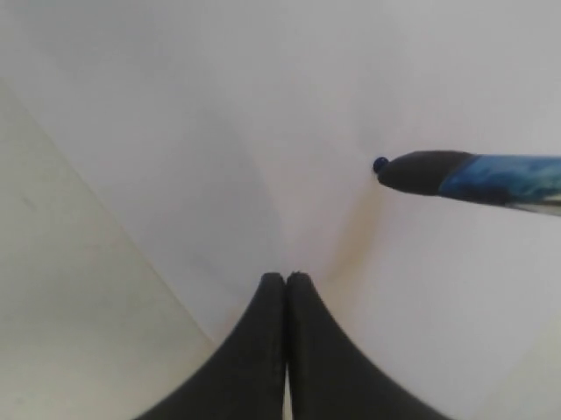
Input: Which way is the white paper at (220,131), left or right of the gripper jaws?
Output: left
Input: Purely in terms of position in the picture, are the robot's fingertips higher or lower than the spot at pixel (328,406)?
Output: higher
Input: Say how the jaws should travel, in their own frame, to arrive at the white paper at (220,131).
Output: left by 0.018 m / up by 0.045 m / forward by 0.019 m
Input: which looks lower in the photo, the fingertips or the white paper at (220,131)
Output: the fingertips
